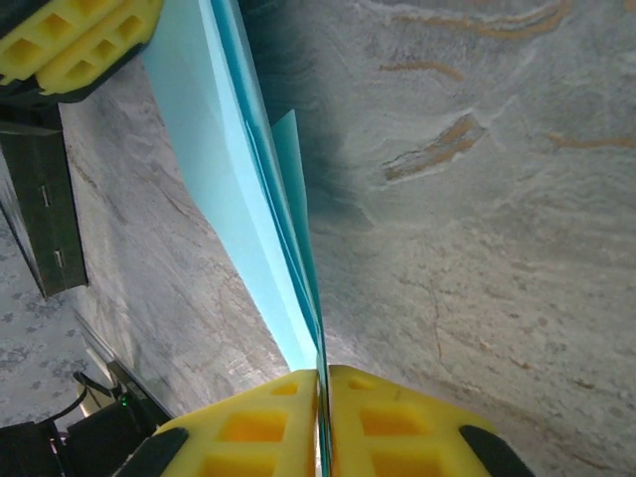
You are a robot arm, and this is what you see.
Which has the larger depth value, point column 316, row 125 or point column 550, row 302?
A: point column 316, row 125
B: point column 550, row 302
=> A
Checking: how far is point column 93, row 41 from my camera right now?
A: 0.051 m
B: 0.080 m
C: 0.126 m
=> C
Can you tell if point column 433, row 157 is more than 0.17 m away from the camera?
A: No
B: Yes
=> A
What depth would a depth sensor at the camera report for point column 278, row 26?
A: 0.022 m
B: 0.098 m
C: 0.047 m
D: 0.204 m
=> B
